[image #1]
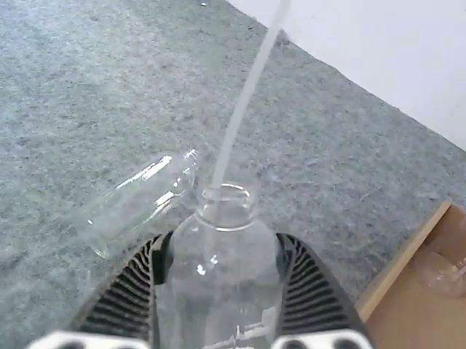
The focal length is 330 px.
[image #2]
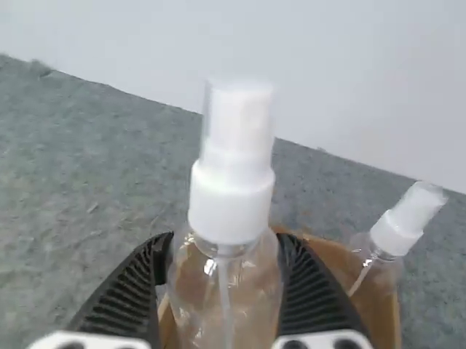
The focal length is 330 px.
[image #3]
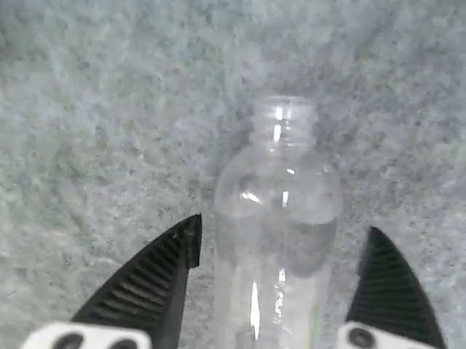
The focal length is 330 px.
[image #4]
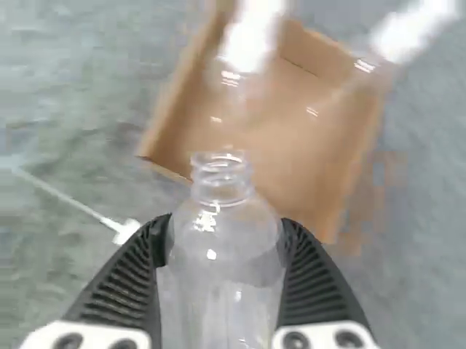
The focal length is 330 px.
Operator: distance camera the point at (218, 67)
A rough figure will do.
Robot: around 12 inches
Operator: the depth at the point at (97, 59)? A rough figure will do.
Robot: around 12 inches
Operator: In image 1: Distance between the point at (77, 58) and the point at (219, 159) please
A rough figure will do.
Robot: around 9 inches
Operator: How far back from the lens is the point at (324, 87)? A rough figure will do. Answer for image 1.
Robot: around 17 inches
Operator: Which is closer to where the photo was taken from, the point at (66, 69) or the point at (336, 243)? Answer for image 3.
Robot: the point at (66, 69)
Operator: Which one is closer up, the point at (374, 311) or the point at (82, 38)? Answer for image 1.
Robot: the point at (374, 311)
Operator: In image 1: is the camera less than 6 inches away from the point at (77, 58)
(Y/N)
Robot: N
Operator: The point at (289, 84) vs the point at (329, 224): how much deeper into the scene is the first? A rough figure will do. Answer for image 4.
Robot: around 3 inches
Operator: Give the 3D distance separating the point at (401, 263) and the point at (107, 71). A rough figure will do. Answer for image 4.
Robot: around 13 inches
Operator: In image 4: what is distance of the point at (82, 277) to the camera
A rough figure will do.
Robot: around 10 inches
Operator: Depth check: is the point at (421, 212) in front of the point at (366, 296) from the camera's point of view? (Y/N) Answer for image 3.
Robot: N
